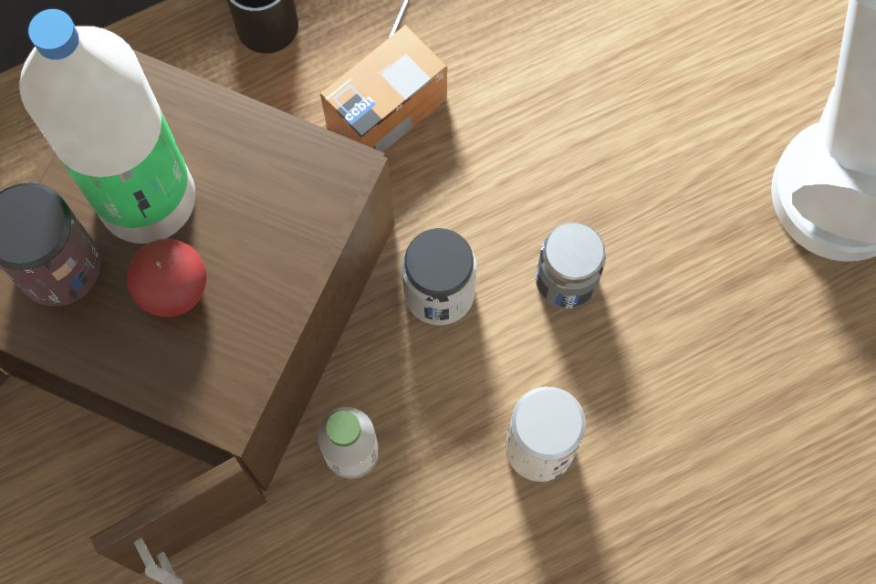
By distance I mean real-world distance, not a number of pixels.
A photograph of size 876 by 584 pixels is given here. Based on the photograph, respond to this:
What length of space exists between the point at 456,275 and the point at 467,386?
0.432ft

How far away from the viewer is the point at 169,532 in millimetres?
1215

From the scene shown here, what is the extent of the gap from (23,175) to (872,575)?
3.042ft

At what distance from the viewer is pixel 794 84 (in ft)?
4.767

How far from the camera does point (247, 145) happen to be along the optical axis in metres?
1.247

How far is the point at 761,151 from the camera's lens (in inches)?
56.31

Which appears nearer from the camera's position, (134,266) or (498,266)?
(134,266)

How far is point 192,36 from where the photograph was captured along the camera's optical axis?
147.3 cm

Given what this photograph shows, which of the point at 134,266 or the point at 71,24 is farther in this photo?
the point at 134,266

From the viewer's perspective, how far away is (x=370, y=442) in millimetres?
1258

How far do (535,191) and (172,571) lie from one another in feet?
1.698

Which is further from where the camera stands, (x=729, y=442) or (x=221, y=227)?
(x=729, y=442)

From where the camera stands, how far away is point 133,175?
108.4cm

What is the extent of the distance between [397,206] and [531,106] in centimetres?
17.8

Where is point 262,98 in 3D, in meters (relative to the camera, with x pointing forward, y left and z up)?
(1.452, 0.184, 0.203)

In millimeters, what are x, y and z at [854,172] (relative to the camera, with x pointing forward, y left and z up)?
(1267, -380, 109)

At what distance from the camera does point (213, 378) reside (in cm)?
118.3
